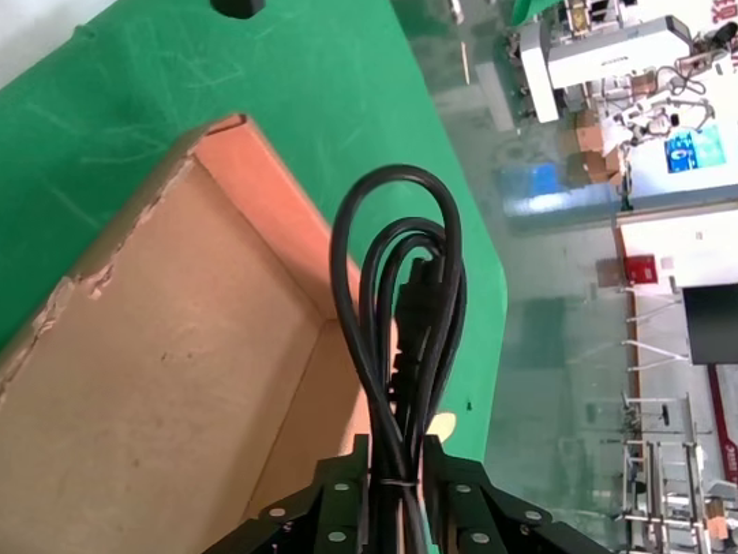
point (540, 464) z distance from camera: 142.3 in
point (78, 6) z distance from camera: 10.9 in
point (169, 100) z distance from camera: 12.4 in
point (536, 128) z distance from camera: 180.6 in
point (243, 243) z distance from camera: 14.0 in
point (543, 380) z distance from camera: 153.3 in
